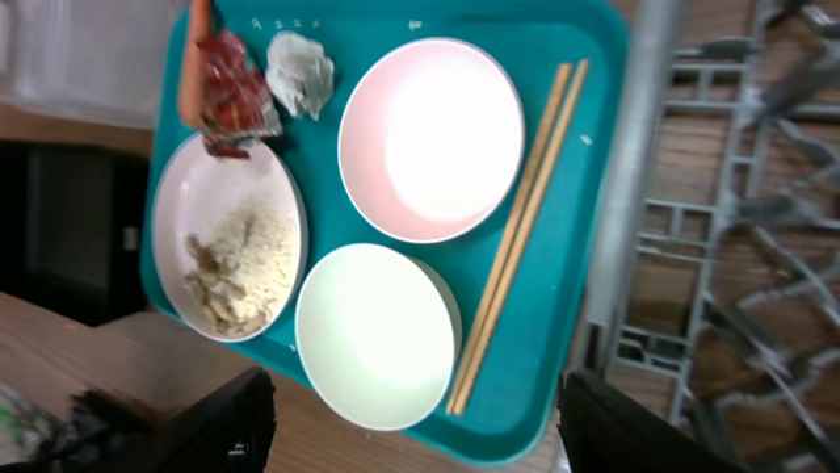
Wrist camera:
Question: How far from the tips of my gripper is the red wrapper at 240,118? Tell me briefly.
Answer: Straight-line range from the fingertips to the red wrapper at 240,118: 31.8cm.

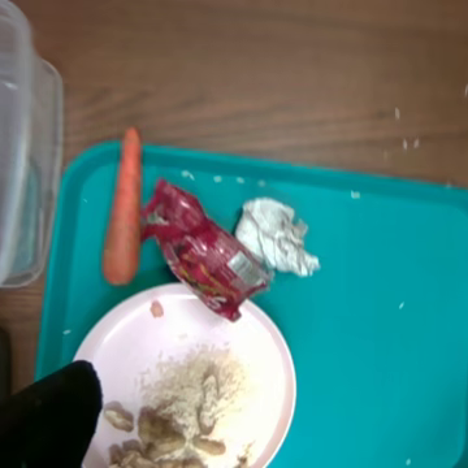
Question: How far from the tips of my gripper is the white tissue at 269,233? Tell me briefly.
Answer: Straight-line range from the fingertips to the white tissue at 269,233: 26.1cm.

